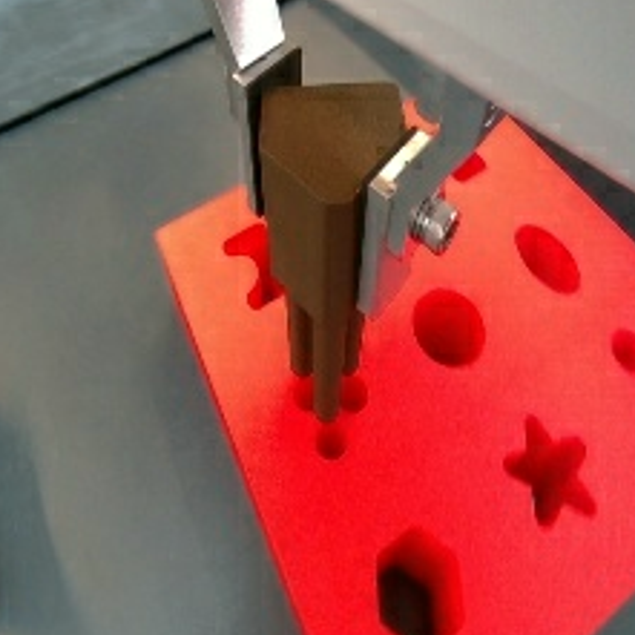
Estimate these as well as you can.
How far does the surface at x=599, y=300 sit from the surface at x=30, y=257? Reply in plain English.
Answer: The estimated distance from the surface at x=599, y=300 to the surface at x=30, y=257 is 35.2 centimeters.
How far does the camera sit from the surface at x=168, y=458? Reply in plain English.
Answer: The camera depth at the surface at x=168, y=458 is 24.3 centimeters.
How far does the surface at x=599, y=300 lie from the point of view of this shot? Reply in plain English.
Answer: The surface at x=599, y=300 lies at roughly 23.3 centimeters from the camera.
